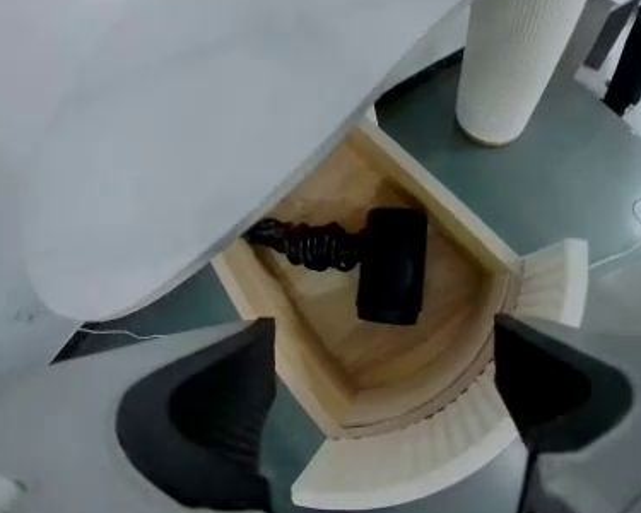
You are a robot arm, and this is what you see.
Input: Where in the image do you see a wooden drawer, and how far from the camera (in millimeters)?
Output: (x=368, y=349), 312 mm
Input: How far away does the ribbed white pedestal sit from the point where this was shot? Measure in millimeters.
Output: The ribbed white pedestal sits about 385 mm away.
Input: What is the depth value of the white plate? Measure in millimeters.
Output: I can't see the white plate here.
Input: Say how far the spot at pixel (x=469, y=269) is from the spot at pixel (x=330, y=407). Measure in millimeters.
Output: roughly 207 mm
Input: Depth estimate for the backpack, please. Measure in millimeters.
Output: I can't see the backpack here.
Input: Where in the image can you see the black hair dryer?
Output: (x=392, y=264)
